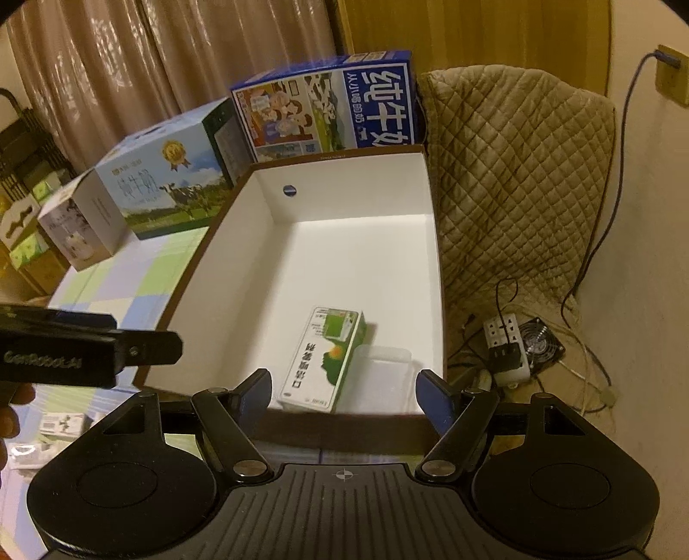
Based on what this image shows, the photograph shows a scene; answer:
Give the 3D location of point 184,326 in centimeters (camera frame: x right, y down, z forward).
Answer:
(-15.7, 2.7, 29.4)

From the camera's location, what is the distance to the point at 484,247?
0.615 metres

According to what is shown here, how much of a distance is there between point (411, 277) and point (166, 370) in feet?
0.966

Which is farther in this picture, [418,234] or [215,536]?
[418,234]

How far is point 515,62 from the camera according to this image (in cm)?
38.5

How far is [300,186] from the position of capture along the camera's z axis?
0.448m

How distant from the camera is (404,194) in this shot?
0.437m

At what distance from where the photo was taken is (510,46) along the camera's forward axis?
1.196 feet

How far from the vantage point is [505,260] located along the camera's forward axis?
0.638 meters

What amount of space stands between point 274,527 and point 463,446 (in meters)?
0.045

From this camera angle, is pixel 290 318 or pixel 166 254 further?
pixel 166 254

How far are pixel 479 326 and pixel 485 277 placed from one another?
0.112 metres

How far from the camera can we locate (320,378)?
295 millimetres

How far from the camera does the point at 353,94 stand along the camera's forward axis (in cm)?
39.0

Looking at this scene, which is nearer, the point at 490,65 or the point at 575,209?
the point at 490,65

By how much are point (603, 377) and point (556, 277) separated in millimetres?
263

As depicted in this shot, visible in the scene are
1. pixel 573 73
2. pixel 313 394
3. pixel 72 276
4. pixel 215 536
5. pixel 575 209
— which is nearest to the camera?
pixel 215 536

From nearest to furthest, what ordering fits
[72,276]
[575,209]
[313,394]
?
[313,394]
[575,209]
[72,276]

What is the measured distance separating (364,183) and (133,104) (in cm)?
151.2

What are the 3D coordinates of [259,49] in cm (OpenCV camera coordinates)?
(-35.2, -104.9, 102.6)

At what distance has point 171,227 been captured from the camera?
56.5cm

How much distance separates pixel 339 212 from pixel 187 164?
0.267m

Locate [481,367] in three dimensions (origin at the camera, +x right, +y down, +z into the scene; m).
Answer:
(0.278, 0.137, 0.597)
